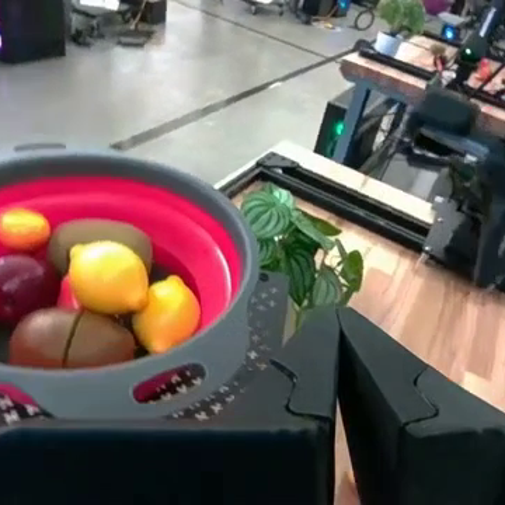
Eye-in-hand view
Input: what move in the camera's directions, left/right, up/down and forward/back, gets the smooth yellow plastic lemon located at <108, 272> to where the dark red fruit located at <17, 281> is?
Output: left: 5.8 centimeters; down: 0.5 centimeters; forward: 0.6 centimeters
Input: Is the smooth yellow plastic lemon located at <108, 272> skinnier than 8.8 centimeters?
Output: yes
